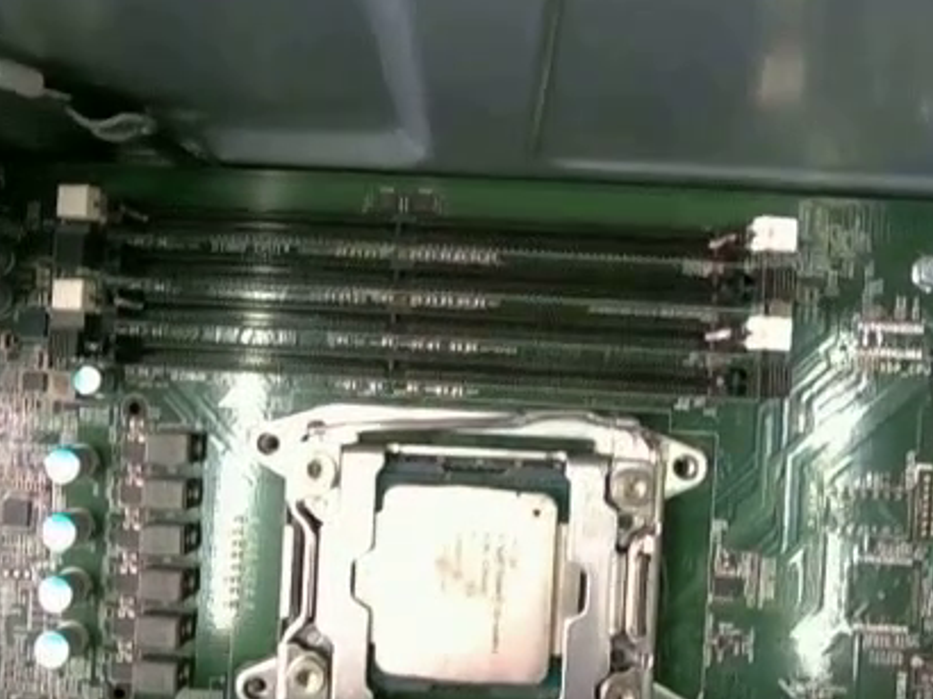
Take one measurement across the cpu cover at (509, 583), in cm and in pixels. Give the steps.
Real size: about 8.2 cm
Opposite edges: (283, 570), (655, 593)
Apparent size = sqrt((655 - 283)^2 + (593 - 570)^2) = 373 px
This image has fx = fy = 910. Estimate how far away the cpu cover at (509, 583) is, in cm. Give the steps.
Depth = focal length * real size / apparent size = 910 * 8.2 / 373 = 20.0 cm
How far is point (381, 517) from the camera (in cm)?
19.8
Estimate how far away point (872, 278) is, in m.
0.201
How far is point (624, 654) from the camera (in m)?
0.199
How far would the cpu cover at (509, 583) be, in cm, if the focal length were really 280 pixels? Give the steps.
Depth = focal length * real size / apparent size = 280 * 8.2 / 373 = 6.2 cm
